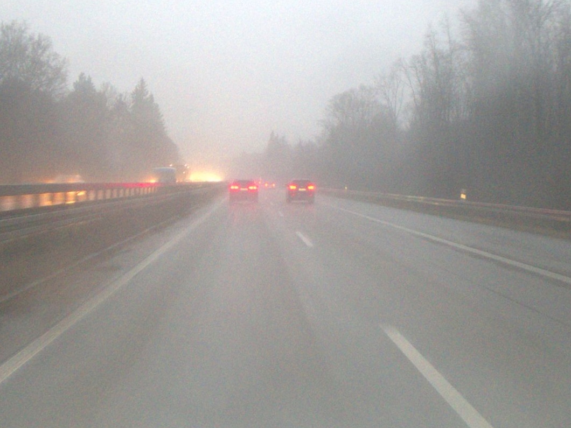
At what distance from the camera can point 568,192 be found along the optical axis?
1599 inches

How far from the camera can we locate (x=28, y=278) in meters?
11.9

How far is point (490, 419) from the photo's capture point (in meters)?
5.81

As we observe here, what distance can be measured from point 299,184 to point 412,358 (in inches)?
2039

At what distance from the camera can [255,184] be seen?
55549mm

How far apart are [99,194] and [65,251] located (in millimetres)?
8114

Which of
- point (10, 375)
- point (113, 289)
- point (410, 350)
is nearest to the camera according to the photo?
point (10, 375)

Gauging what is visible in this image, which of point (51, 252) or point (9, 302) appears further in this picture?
point (51, 252)

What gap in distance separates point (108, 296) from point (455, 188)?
30.9 meters

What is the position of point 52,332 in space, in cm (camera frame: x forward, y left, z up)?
(887, 237, -115)

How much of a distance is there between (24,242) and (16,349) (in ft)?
25.5

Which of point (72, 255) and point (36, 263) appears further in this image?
point (72, 255)

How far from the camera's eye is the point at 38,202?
670 inches

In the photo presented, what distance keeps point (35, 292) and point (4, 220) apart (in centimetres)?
349

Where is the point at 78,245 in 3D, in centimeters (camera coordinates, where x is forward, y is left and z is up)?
(1677, 398, -57)

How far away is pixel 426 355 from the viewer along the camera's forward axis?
787 centimetres

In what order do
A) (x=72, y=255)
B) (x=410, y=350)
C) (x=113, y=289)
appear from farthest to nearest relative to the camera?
1. (x=72, y=255)
2. (x=113, y=289)
3. (x=410, y=350)

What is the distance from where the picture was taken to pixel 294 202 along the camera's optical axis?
5996cm

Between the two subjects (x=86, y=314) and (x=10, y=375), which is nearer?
(x=10, y=375)

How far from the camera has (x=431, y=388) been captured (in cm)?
646

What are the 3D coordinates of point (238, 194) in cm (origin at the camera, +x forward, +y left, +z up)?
(5553, 298, 119)

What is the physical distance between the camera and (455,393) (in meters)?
6.47

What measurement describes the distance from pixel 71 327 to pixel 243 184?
46438mm
